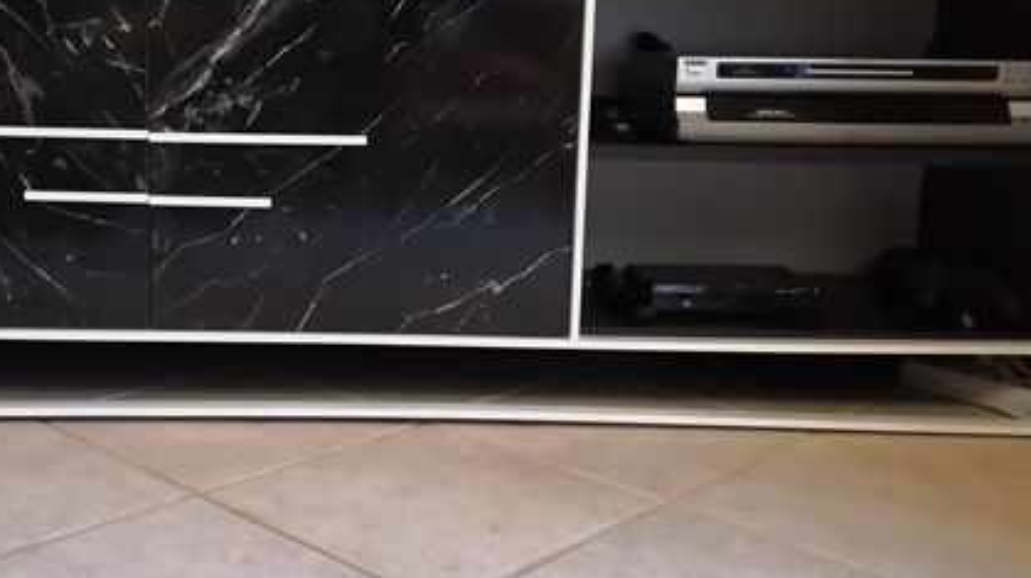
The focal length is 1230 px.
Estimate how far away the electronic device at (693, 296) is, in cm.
162.9
